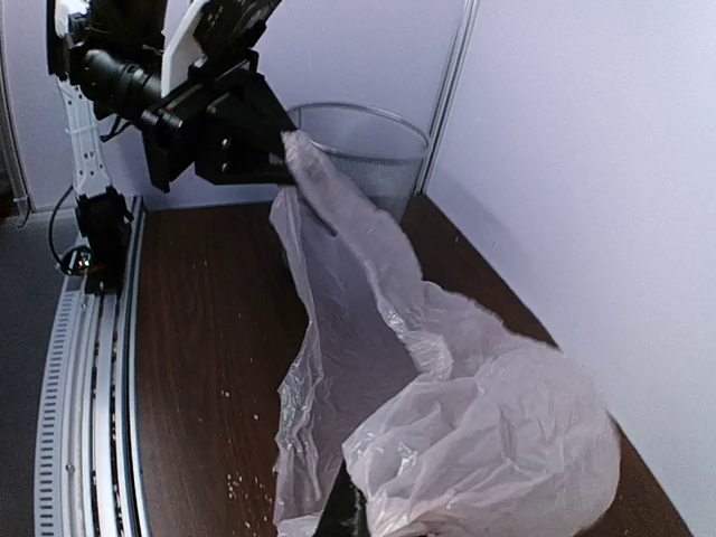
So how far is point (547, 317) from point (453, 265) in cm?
22.2
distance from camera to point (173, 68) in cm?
17.4
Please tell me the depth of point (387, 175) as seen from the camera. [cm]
49.3
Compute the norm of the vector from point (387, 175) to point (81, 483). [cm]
55.3
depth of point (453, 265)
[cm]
77.5
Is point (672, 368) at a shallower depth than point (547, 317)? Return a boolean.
true
